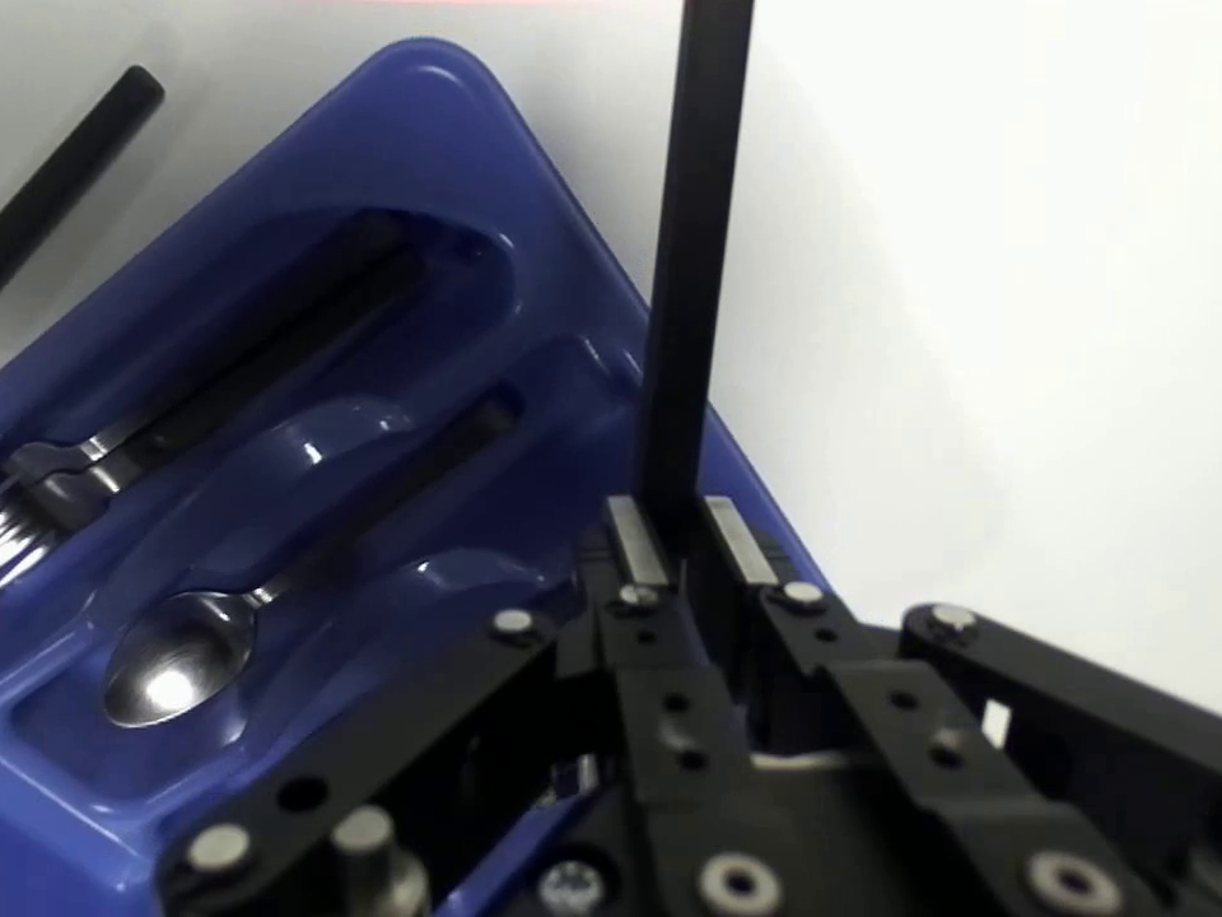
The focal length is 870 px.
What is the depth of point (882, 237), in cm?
26.7
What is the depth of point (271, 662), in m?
0.32
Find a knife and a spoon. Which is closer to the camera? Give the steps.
Knife: at (696, 256), depth ≈ 15.0 cm
Spoon: at (192, 655), depth ≈ 30.4 cm
Compare the depths: 15.0 < 30.4
Closer to the camera: knife
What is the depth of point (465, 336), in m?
0.27
